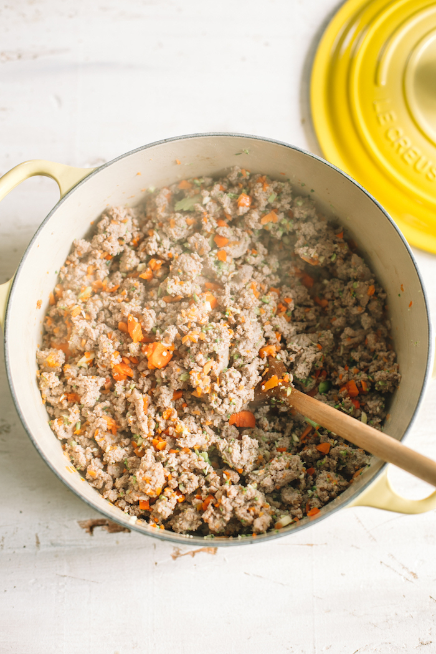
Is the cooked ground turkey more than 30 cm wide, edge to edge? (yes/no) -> no
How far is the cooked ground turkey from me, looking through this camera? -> 32.0 cm
